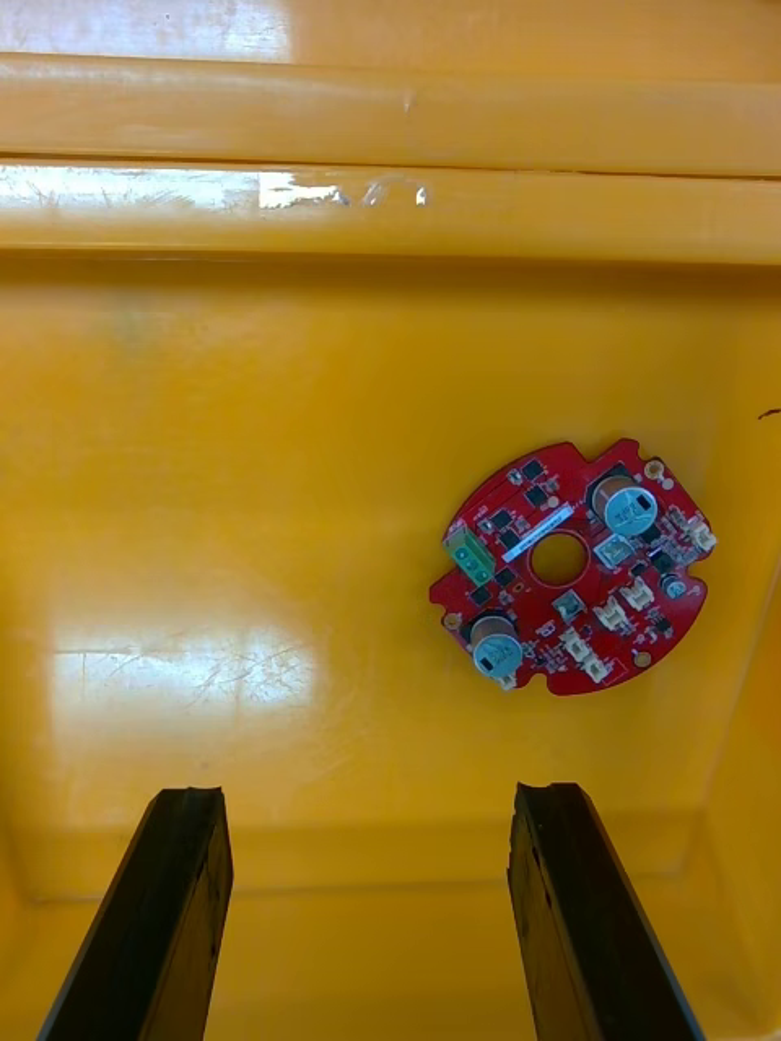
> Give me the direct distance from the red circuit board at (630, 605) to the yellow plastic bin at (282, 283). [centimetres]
~15.4 centimetres
